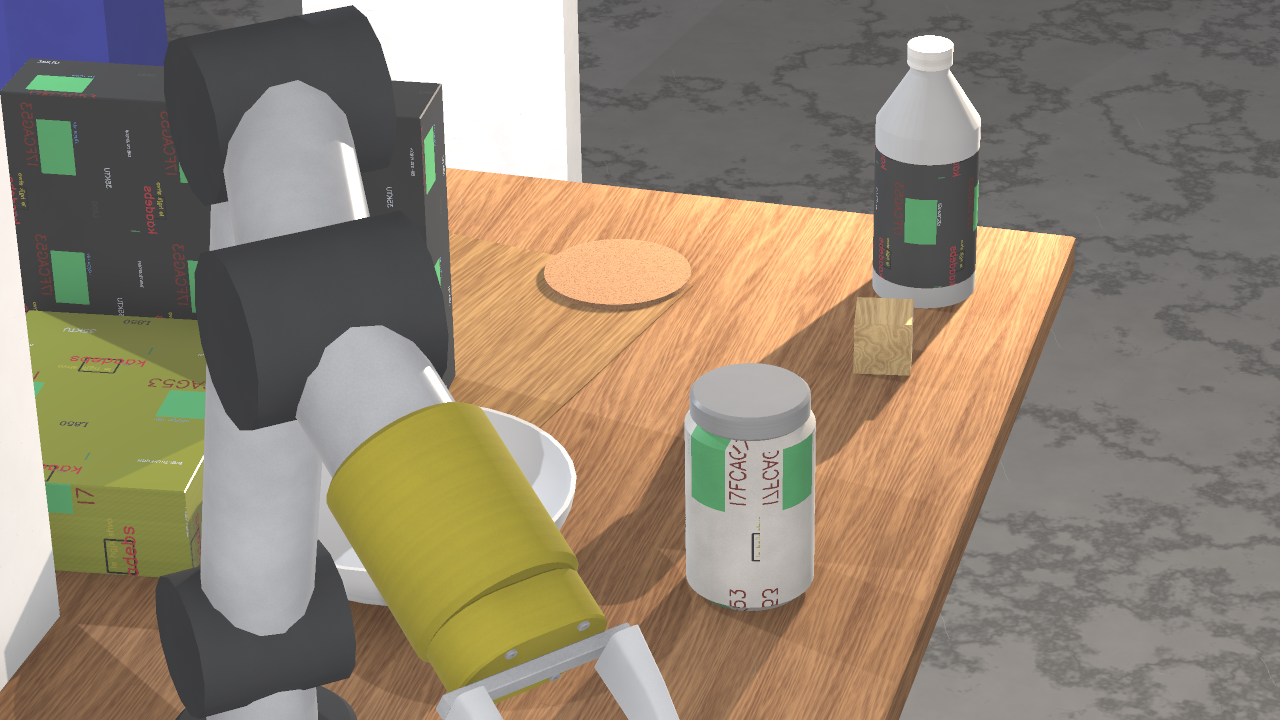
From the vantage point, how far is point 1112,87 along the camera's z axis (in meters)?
4.452

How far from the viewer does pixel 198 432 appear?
194.3 cm

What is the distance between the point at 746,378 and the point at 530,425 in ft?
0.551

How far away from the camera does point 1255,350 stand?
3.774 m

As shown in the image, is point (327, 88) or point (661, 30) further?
point (661, 30)

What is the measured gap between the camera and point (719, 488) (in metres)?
1.835

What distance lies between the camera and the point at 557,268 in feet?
7.399

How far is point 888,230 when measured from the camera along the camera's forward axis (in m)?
2.192

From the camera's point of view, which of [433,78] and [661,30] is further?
[661,30]

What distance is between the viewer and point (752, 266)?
7.432 feet

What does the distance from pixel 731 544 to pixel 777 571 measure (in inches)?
1.27

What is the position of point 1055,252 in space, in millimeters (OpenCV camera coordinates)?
(289, -75, 2278)

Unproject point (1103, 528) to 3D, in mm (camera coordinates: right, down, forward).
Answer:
(485, 176, 3429)

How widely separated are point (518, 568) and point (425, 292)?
13.0 centimetres

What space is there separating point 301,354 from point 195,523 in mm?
628

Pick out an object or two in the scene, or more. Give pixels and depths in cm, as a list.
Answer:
- coaster [617,274]: 224.6 cm
- bottle [926,183]: 216.2 cm

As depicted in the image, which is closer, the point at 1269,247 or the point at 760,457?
the point at 760,457

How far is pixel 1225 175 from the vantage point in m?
4.197
